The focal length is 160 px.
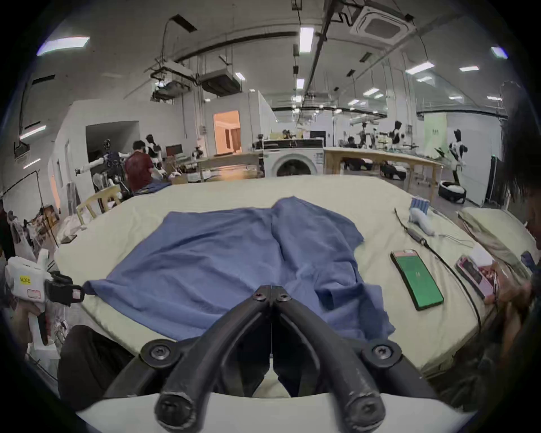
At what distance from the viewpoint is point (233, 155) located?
1.578 m

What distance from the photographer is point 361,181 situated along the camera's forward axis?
942mm

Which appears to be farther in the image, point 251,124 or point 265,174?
point 251,124

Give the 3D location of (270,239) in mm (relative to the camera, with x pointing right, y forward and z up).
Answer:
(1, 395, -56)

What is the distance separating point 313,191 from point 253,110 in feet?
20.498

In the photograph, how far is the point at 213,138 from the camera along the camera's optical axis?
19.521 feet

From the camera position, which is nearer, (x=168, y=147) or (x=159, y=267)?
(x=159, y=267)

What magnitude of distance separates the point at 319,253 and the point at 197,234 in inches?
13.10

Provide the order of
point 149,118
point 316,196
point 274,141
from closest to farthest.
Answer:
1. point 316,196
2. point 274,141
3. point 149,118

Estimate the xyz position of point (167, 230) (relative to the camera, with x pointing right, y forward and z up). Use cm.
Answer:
(-33.9, 45.9, -4.6)

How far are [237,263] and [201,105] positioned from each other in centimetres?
720.7

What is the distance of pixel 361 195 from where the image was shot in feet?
2.246

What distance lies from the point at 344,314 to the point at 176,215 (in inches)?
24.61

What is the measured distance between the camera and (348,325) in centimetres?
17.9

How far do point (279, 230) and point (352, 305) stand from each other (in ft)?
0.794

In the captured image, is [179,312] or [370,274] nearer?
[179,312]

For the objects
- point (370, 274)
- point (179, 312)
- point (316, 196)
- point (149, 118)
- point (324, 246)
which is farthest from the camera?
point (149, 118)

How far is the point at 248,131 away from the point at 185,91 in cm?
308.6

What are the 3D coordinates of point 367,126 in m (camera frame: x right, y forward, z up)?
(2.999, 3.877, 2.782)

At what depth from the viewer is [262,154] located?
1508mm

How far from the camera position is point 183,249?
37.3 cm

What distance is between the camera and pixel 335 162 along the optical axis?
1.498m

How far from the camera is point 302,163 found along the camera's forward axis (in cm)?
152.1
